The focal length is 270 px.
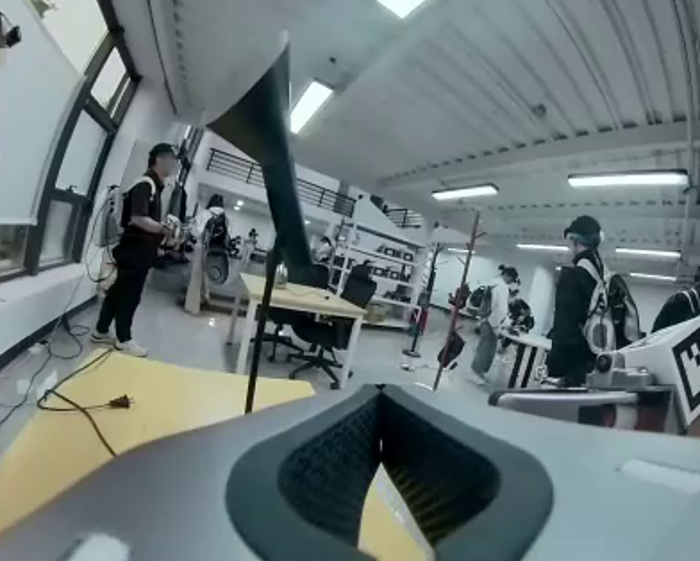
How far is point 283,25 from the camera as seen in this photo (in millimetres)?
1634

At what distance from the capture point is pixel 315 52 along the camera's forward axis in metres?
1.91

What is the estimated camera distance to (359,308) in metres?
2.41

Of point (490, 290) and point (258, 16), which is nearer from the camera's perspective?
point (258, 16)

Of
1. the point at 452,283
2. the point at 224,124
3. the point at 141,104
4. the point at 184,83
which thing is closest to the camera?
the point at 224,124

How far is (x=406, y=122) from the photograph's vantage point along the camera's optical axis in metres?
2.75

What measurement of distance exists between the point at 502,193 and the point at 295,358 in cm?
391.7

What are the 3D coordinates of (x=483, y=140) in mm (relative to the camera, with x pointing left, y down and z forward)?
(-1517, -1605, 2614)

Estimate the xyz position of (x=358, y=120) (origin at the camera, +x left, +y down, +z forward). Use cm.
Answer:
(-7.2, -196.0, 296.2)

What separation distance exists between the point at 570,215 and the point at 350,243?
12.183ft

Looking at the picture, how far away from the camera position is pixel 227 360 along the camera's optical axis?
91.33 inches

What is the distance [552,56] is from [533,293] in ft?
13.20

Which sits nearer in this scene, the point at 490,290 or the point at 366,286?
the point at 366,286

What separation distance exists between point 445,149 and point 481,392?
306.6cm

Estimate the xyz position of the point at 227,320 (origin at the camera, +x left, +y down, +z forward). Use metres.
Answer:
(1.572, 0.530, 3.350)

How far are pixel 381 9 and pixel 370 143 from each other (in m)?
2.19

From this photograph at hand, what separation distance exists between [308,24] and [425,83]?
3.735 feet

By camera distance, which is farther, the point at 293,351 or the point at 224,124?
the point at 293,351

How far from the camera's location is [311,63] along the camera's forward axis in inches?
81.60

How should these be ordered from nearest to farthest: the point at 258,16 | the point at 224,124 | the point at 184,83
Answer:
1. the point at 224,124
2. the point at 258,16
3. the point at 184,83

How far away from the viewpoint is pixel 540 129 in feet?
6.70

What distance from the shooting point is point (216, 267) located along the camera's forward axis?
3228 mm

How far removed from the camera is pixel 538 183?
3.08 m
